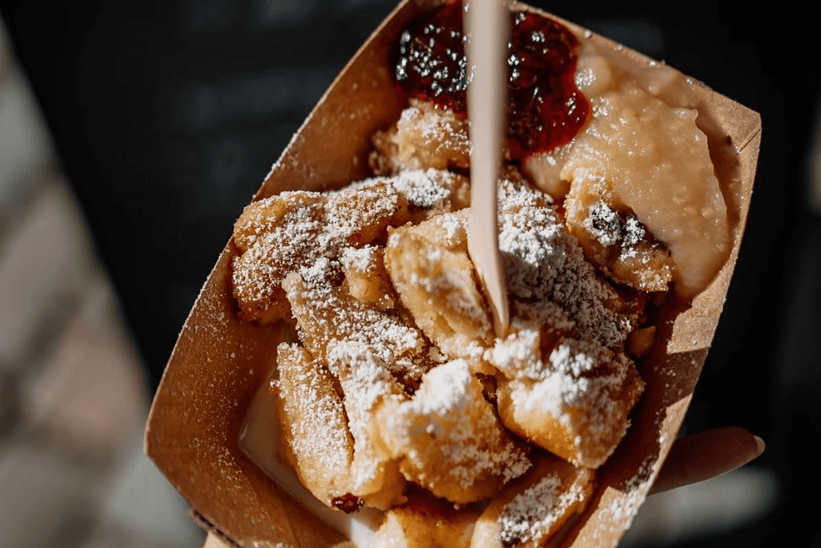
Q: Depth of the torn pancake piece seen at (312,425) from the viewer? Answer in inches. Leave out the unit.
A: 11.1
Q: Now find how far the torn pancake piece seen at (312,425) is from the spot at (270,435). Answer in inches. Leave out the unit.
A: 0.9
Q: Tell me the distance between the camera and the spot at (270,435). Answer in inches. Leave out the unit.
A: 11.9
Q: camera to the spot at (449,435) distance pls
Answer in inches. Leave out the unit.
A: 10.6
